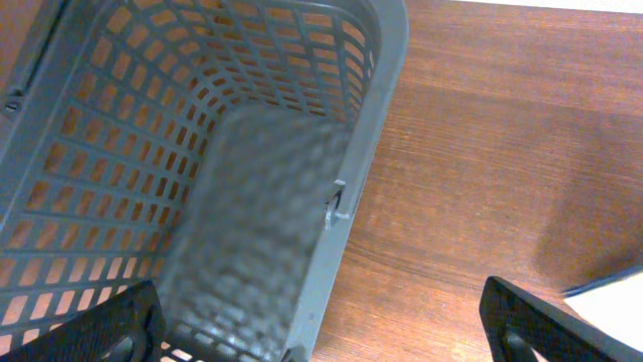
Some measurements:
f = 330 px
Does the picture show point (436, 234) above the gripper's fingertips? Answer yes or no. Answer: Yes.
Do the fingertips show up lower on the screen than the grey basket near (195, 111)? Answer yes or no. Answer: Yes.
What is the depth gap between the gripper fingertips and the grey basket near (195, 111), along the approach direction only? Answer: 15.0 in.
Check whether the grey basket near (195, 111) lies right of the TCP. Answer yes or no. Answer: No.
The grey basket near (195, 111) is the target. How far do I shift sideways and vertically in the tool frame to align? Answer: Left: 7.0 in and down: 1.6 in.
